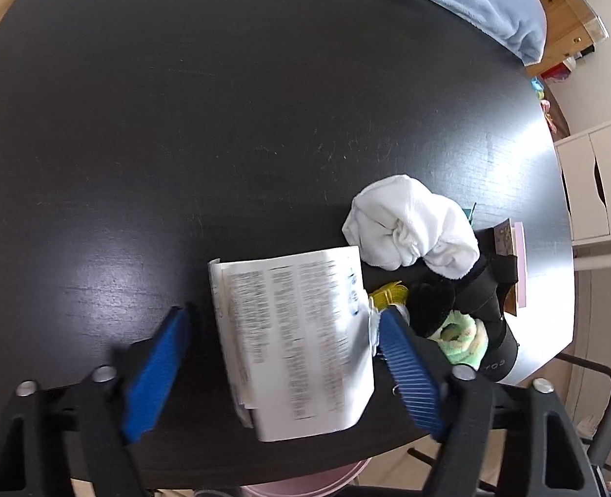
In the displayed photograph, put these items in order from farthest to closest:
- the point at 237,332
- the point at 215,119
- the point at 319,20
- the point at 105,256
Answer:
the point at 319,20 → the point at 215,119 → the point at 105,256 → the point at 237,332

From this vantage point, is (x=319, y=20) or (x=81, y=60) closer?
(x=81, y=60)

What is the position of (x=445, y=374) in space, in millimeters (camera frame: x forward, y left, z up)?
(75, -41, -36)

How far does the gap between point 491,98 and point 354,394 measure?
0.936ft

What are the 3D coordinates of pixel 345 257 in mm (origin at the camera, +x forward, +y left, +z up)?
(100, -13, -3)

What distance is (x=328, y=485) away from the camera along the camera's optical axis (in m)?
0.32

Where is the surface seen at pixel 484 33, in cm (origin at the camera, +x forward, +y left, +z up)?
(25.3, -23.0, 26.1)

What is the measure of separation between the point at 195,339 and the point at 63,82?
0.15 m

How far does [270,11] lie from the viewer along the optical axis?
15.1cm

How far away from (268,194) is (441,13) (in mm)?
290

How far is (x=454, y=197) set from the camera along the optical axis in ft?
0.60

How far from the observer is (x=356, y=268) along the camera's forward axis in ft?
0.35

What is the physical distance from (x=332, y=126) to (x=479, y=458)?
159 mm

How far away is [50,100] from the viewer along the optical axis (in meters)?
0.10

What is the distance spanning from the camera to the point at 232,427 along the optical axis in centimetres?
12.2

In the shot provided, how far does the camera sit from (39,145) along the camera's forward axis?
100 millimetres

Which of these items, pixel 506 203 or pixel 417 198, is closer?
pixel 417 198

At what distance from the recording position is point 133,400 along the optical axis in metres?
0.06

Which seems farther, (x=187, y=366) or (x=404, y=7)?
(x=404, y=7)

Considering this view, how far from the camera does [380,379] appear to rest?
0.15 meters

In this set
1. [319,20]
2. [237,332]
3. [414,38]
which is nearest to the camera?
[237,332]

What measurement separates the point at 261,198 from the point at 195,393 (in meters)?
0.10

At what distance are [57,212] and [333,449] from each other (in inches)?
7.28
